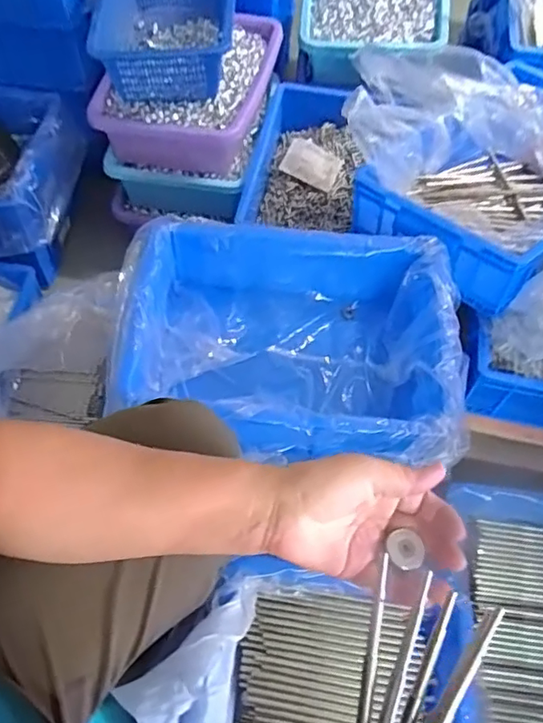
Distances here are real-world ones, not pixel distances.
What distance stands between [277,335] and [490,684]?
0.602 metres

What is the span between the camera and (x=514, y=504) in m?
0.841

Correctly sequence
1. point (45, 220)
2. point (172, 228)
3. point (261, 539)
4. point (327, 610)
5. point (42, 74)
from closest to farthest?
point (261, 539) → point (327, 610) → point (172, 228) → point (45, 220) → point (42, 74)

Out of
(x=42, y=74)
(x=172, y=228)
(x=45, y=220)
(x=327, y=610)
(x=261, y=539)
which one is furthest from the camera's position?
(x=42, y=74)

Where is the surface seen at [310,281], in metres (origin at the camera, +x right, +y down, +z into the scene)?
(0.056, -0.103, 0.873)

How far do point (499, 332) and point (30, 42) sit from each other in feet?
3.327

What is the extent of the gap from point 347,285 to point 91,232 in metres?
0.832

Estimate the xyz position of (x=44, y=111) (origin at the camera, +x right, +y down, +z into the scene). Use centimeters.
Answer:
(-47.0, -47.6, 121.2)

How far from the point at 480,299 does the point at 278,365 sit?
321mm

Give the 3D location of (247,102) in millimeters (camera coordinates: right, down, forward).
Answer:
(-49, -423, 1066)

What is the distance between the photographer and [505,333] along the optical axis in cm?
84.1

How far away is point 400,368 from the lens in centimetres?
77.7

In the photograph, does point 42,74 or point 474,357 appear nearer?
point 474,357

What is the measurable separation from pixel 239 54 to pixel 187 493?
1005mm

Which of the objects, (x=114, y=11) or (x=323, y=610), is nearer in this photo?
(x=323, y=610)

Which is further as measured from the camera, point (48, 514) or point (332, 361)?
point (332, 361)

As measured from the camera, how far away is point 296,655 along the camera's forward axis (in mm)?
610

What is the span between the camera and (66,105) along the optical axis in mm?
1213

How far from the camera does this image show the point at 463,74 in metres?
1.000

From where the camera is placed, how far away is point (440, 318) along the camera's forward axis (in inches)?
28.81

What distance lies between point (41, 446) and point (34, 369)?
602mm

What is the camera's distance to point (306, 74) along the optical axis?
1.306 meters

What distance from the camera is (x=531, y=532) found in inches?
33.78
